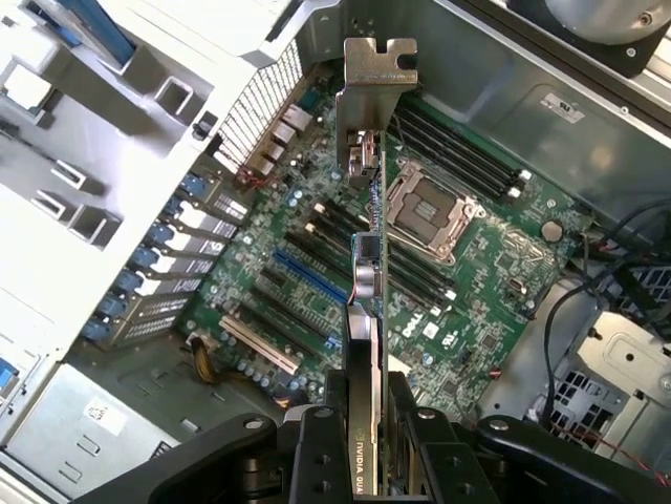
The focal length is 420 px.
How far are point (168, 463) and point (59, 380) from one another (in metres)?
0.221

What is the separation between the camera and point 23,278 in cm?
43.6

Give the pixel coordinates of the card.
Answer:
(367, 284)

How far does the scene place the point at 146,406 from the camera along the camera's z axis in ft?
0.884

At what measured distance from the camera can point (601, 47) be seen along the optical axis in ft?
1.395

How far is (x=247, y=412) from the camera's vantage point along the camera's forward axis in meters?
0.355

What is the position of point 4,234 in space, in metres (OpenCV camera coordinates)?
(-0.354, -0.023, 0.438)

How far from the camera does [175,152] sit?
262 millimetres

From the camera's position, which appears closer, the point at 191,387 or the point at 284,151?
the point at 191,387

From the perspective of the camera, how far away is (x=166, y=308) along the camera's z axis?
0.358 meters

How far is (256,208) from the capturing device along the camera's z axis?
40.9 centimetres

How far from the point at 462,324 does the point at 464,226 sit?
95 mm

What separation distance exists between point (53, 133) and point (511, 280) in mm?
489

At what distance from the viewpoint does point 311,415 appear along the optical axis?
0.109 meters

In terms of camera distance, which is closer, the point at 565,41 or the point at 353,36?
the point at 353,36

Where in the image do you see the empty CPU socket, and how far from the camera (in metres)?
[426, 216], 0.402 metres

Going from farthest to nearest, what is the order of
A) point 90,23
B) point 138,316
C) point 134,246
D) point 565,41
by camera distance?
point 565,41
point 90,23
point 138,316
point 134,246

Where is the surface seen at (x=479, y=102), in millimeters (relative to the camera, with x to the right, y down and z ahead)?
(125, -134, 358)

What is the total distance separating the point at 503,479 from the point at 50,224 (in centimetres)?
48.9
